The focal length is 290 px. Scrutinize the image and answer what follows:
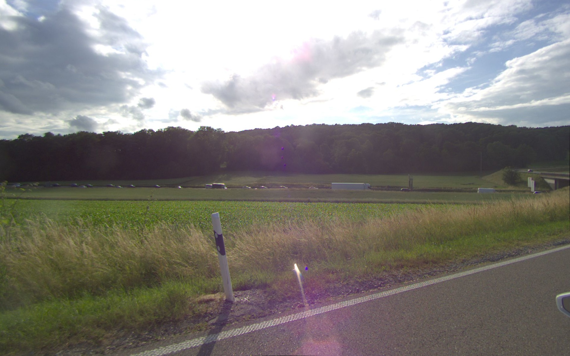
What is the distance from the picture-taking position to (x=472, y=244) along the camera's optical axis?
266 inches

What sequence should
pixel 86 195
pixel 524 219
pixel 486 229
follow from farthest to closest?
pixel 86 195 → pixel 524 219 → pixel 486 229

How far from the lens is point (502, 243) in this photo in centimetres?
708

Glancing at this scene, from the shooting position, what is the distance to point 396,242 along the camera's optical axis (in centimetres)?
722

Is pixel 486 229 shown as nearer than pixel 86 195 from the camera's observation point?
Yes

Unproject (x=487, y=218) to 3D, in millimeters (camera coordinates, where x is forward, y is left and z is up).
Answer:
(9686, -6639, -1226)

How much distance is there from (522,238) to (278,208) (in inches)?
913

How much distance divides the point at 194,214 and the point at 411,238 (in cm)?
1725

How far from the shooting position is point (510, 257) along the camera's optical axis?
5.79 metres

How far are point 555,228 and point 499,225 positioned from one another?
1.53 metres

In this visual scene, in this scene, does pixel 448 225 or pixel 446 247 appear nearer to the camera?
pixel 446 247

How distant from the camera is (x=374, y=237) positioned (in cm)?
783

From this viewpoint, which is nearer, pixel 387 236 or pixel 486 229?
pixel 387 236

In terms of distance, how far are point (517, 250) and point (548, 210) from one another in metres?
8.28

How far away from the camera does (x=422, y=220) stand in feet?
27.2

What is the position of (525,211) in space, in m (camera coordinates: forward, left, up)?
(11.04, -8.99, -1.13)

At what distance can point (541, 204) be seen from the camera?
1241cm

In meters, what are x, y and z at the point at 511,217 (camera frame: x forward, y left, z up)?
(10.75, -8.27, -1.34)

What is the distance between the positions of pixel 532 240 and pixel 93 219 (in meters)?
21.8

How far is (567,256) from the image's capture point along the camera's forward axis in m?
6.01

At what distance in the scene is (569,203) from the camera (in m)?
14.1

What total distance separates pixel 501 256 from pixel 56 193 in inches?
3544

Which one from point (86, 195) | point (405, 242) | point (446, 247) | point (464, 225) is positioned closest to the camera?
point (446, 247)
